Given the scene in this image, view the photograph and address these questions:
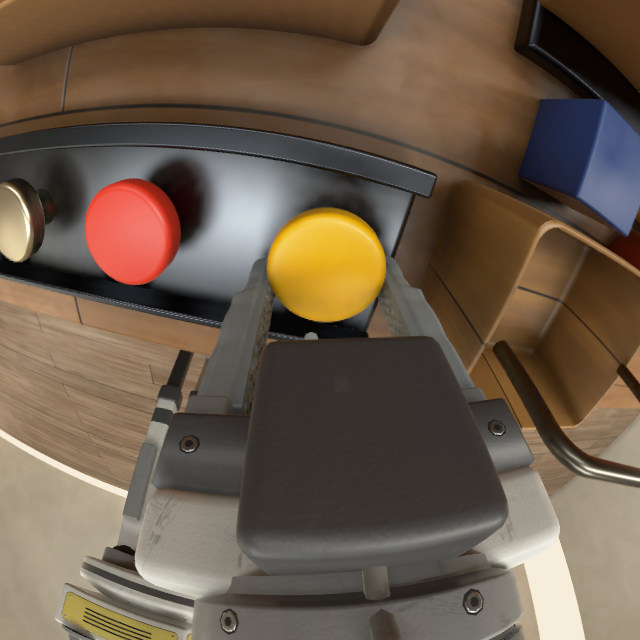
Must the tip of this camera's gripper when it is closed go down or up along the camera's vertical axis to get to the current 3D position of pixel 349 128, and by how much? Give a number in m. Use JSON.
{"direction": "up", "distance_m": 0.080}

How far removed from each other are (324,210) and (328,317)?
0.164 feet

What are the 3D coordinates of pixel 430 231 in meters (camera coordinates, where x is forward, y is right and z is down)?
(0.181, 0.070, -0.056)

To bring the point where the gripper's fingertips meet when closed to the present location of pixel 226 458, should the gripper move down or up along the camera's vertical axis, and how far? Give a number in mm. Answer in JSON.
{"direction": "down", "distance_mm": 55}

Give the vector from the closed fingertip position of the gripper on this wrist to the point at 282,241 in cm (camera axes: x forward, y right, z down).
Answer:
(-4.1, -1.8, -0.5)

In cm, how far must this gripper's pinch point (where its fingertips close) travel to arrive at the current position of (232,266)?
5.3

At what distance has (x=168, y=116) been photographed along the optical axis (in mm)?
140

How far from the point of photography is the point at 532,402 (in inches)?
3.49

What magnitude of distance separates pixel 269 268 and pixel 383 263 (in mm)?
50

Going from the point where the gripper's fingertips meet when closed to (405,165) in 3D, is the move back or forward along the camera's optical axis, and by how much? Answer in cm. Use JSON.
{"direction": "back", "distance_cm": 4.6}

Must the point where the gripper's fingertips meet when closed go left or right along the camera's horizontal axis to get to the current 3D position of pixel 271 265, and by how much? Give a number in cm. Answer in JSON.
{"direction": "left", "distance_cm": 2.4}

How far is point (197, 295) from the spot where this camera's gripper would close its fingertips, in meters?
0.081

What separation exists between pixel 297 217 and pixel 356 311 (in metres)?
0.051

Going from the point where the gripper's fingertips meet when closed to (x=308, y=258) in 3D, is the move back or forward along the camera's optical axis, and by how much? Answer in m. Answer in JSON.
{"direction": "back", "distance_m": 0.037}

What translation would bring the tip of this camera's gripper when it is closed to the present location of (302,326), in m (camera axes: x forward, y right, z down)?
(0.016, -0.013, 0.031)

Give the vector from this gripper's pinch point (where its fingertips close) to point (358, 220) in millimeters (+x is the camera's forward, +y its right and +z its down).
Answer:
(-43, 14, -14)

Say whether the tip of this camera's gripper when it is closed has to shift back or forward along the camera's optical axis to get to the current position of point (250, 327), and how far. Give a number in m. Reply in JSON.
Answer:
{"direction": "back", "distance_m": 0.058}

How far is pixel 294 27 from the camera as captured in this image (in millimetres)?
103

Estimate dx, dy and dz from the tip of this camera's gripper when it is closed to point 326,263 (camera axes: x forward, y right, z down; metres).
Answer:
(-0.036, 0.000, 0.003)

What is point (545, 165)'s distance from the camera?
0.127 meters
